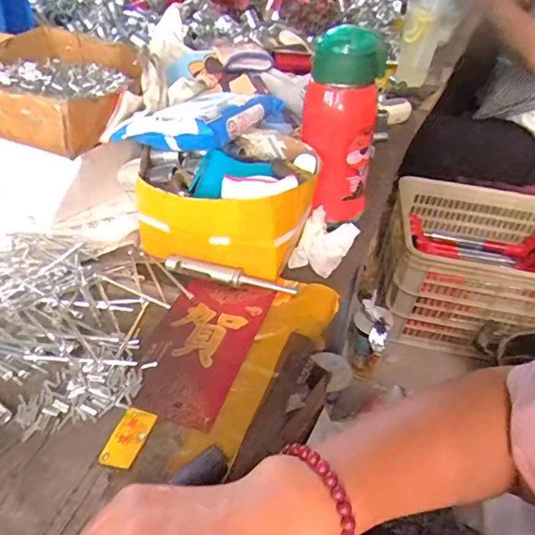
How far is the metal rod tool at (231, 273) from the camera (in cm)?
47.2
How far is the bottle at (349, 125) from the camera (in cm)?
51.6
